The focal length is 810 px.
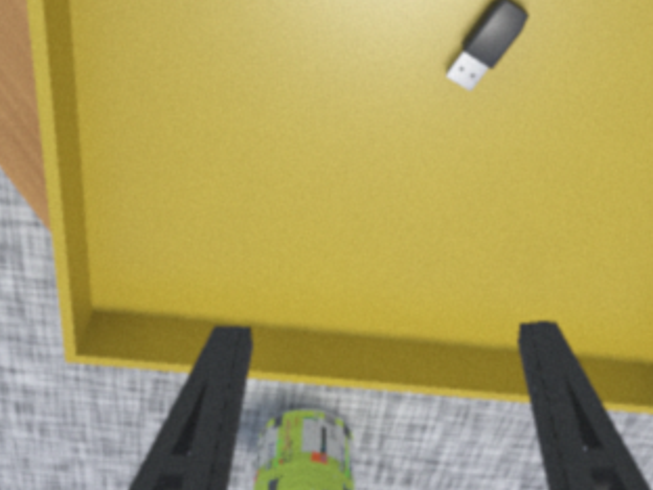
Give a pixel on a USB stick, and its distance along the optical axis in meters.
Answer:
(488, 40), 0.303 meters

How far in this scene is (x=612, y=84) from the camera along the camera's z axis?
0.32m

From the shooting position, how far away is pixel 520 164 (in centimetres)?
34.5

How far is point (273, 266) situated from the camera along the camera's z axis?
0.38 metres

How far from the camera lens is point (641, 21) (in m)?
0.31

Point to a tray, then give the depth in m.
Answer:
[407, 189], 0.354 m

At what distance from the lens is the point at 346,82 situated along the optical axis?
325 mm

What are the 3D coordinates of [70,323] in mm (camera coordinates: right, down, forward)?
(-111, 34, 362)

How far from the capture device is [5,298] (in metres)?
0.40

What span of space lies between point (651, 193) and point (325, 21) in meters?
0.16

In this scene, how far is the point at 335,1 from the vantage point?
30.6 cm

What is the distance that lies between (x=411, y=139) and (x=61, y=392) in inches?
9.21

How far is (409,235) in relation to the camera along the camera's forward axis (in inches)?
14.50

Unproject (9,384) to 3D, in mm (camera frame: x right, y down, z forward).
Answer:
(-164, 73, 433)
